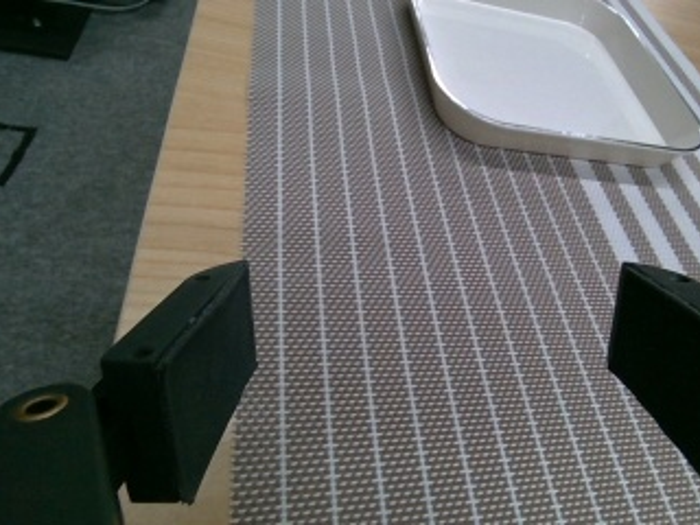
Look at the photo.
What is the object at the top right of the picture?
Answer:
A white tray
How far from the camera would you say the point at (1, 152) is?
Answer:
About 96.6 cm from the camera.
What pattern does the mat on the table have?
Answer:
Stripes
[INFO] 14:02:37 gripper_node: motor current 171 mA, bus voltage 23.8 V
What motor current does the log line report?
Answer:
171 mA
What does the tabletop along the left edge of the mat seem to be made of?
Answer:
Light wood
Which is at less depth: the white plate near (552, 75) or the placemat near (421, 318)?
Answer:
I'd say the placemat.
